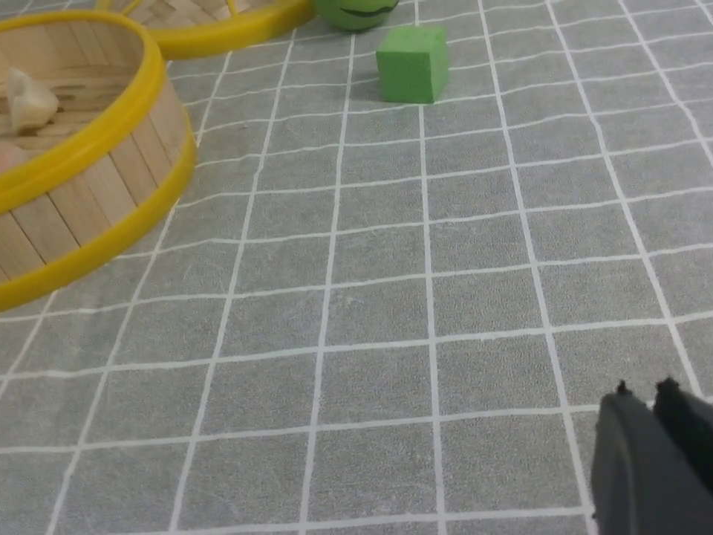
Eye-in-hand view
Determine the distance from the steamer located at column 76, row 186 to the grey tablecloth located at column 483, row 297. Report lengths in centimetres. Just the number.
20.7
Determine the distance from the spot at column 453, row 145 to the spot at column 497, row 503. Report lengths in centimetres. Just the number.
22.4
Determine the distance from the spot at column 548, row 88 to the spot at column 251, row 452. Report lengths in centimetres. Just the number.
29.0
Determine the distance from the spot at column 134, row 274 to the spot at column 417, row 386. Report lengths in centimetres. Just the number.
17.1
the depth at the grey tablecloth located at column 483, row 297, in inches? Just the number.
11.8
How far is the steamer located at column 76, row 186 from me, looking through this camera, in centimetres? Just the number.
34.0
